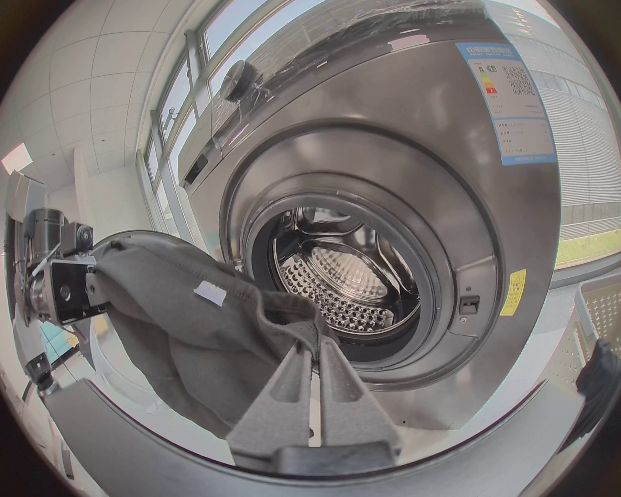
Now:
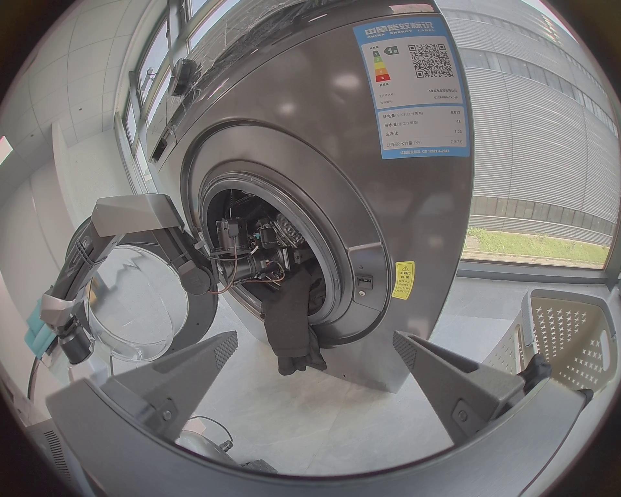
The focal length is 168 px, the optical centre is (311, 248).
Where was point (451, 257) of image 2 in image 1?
[551, 259]
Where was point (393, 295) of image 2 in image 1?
[501, 313]
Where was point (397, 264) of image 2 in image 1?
[511, 275]
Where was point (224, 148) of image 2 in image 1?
[294, 158]
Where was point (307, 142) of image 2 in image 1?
[423, 146]
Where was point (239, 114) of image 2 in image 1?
[327, 114]
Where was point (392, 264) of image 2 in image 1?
[506, 277]
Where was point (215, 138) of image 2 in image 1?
[282, 148]
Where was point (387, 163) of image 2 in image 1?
[507, 169]
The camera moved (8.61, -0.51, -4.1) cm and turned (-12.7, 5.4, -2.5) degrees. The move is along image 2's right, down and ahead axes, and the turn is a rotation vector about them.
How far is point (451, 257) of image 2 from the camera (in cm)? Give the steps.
Same point in image 1: (551, 259)
Lens distortion: too large to triangulate
Depth ≈ 12.5 cm
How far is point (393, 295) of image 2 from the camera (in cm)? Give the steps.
Same point in image 1: (501, 313)
Lens distortion: too large to triangulate
Depth ≈ 18.0 cm
